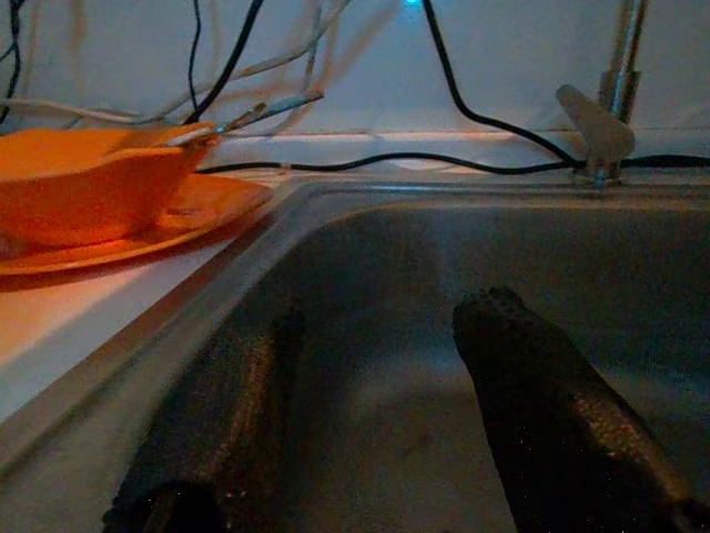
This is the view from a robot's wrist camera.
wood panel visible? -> nope
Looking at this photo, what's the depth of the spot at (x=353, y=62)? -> ~41.9 cm
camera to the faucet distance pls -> ~31.9 cm
